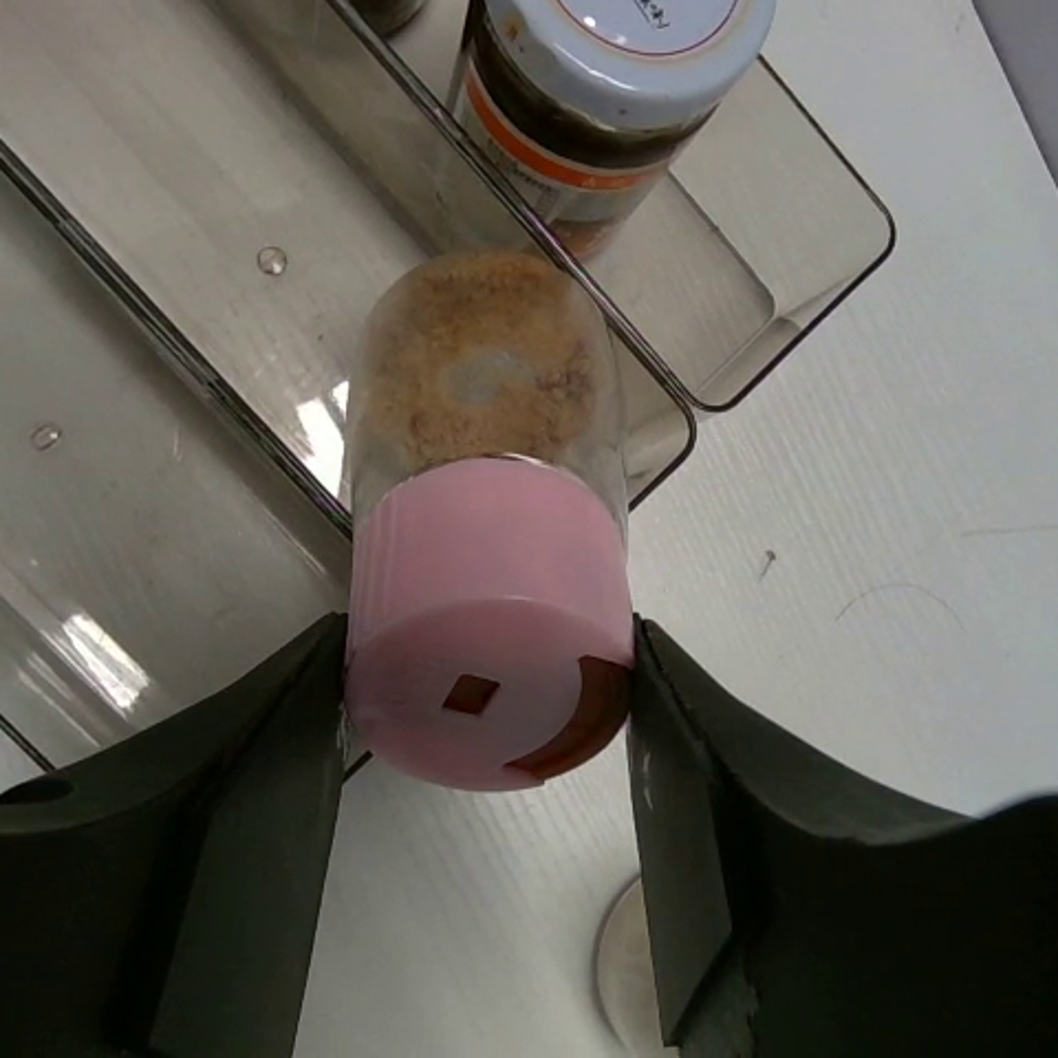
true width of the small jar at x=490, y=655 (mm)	45
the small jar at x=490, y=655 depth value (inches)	5
